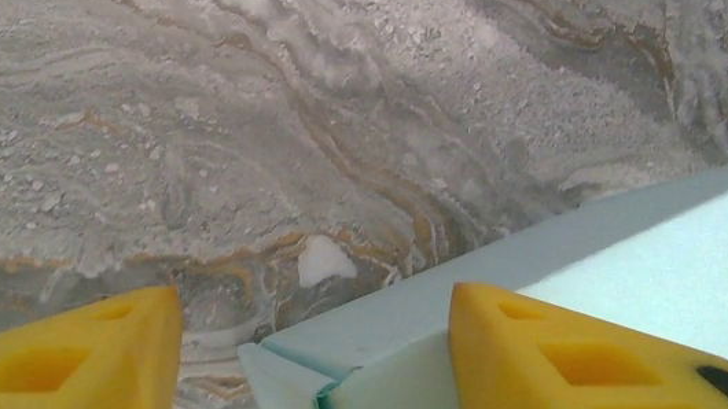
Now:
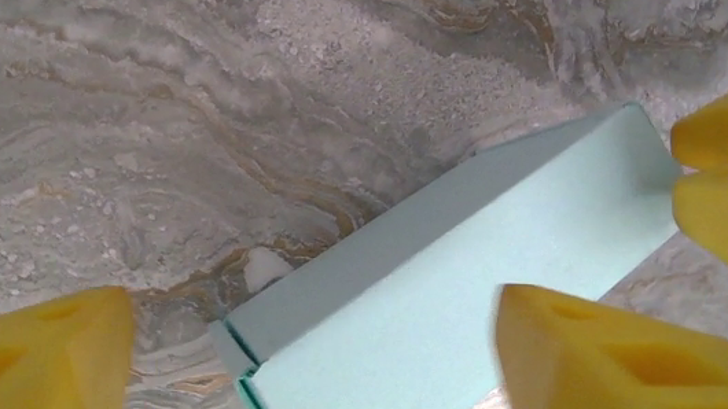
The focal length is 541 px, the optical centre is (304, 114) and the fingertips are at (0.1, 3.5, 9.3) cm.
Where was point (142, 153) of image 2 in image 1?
[206, 100]
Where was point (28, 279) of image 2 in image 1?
[48, 213]
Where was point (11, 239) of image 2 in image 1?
[41, 164]
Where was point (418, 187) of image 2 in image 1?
[511, 205]
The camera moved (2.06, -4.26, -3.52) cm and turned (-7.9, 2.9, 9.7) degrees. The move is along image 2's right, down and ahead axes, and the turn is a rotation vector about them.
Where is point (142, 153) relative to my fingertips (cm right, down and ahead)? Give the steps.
Same point in image 1: (206, 100)
Lens distortion: small
Corrected for the turn = (206, 100) rotated by (7.9, -2.9, -9.7) degrees = (169, 44)
Parallax in y = 44 - 153 = -109 px
Pixels from centre = 44 - 114 = -70 px
Depth = (focal length × move down - pixels from centre × move ahead) / parallax = (541 × (-4.26) - (-70) × (-3.52)) / (-109) = (-2304.66 - 246.4) / (-109) = -2551.06 / (-109) = 23.4 cm
Right of the camera = (x - centre x) × depth / focal length = (142 - 304) × 23.4 / 541 = -7.0 cm
Down from the camera = (y - centre y) × depth / focal length = (153 - 114) × 23.4 / 541 = 1.7 cm
From the fingertips = (right, down, depth) - fingertips = (-7.0, 1.7, 23.4) - (0.1, 3.5, 9.3) = (-7.1, -1.8, 14.1) cm
If I closed now, would that point be between the fingertips? no
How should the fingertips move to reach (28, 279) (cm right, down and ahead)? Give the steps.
Same point in image 1: (48, 213)
Lens distortion: small
Corrected for the turn = (48, 213) rotated by (7.9, -2.9, -9.7) degrees = (34, 183)
Parallax in y = 183 - 279 = -96 px
Pixels from centre = 183 - 114 = 69 px
Depth = (focal length × move down - pixels from centre × move ahead) / parallax = (541 × (-4.26) - 69 × (-3.52)) / (-96) = (-2304.66 - (-242.88)) / (-96) = -2061.78 / (-96) = 21.5 cm
Right of the camera = (x - centre x) × depth / focal length = (28 - 304) × 21.5 / 541 = -11.0 cm
Down from the camera = (y - centre y) × depth / focal length = (279 - 114) × 21.5 / 541 = 6.6 cm
From the fingertips = (right, down, depth) - fingertips = (-11.0, 6.6, 21.5) - (0.1, 3.5, 9.3) = (-11.1, 3.1, 12.2) cm
If I closed now, would that point be between the fingertips? no
